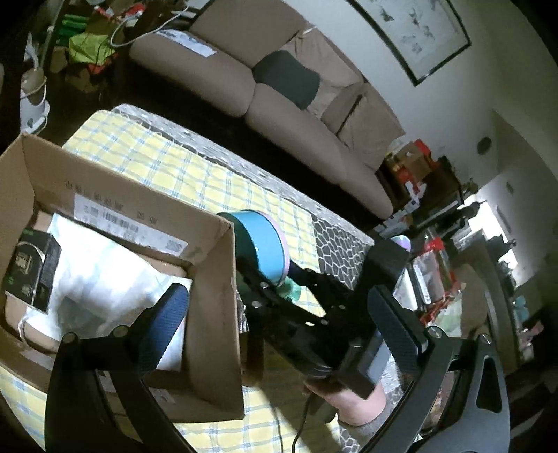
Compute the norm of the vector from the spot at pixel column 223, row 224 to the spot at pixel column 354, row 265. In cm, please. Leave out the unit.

48.4

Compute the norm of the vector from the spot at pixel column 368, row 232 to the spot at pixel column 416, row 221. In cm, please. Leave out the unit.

94.2

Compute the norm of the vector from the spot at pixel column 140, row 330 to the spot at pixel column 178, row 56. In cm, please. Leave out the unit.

93.0

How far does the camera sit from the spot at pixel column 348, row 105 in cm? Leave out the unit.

133.0

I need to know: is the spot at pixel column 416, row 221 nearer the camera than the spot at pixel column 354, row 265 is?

Nope.

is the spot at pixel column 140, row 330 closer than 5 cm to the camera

Nope.

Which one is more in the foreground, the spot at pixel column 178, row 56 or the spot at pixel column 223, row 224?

spot at pixel column 223, row 224

